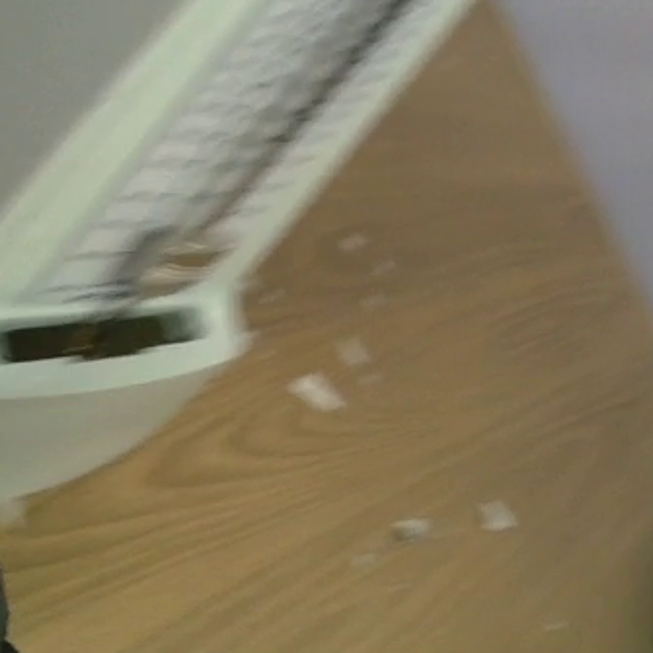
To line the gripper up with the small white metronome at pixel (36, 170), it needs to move 0.049 m to the left.
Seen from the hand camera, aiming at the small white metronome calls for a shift up.
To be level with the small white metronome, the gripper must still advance 0.056 m.
